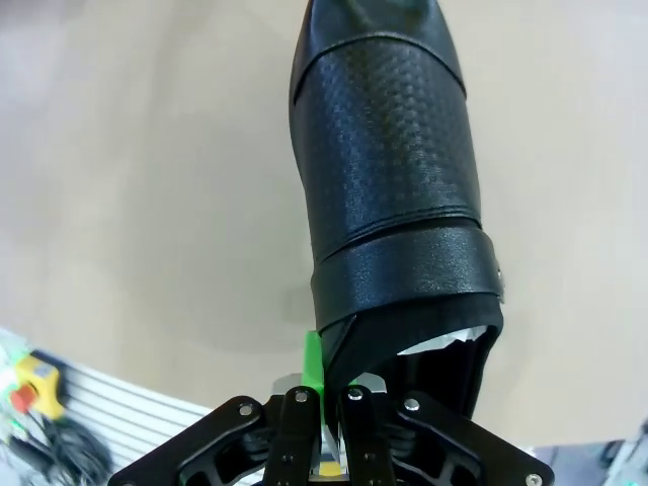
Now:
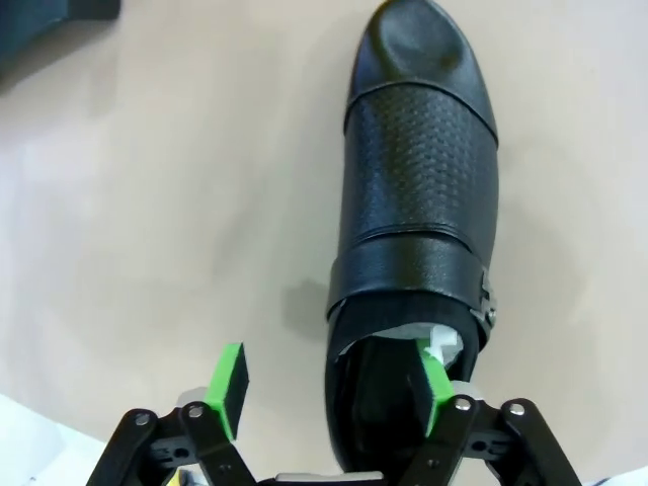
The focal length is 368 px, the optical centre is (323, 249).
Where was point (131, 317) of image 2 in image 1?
[41, 190]
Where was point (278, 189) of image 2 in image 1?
[183, 96]
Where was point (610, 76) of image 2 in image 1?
[491, 63]
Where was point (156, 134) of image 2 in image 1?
[105, 39]
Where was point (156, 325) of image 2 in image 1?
[60, 199]
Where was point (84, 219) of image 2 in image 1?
[28, 100]
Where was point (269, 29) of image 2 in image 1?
out of view
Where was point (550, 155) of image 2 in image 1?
hidden
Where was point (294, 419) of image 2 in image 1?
[153, 304]
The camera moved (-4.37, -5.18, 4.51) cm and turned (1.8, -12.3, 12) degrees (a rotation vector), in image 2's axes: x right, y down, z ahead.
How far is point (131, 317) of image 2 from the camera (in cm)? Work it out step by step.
Same point in image 1: (41, 190)
Lens distortion: too large to triangulate
Depth by eye ≈ 27.0 cm
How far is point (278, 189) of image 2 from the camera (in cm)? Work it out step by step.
Same point in image 1: (183, 96)
Lens distortion: too large to triangulate
Depth by eye ≈ 22.7 cm
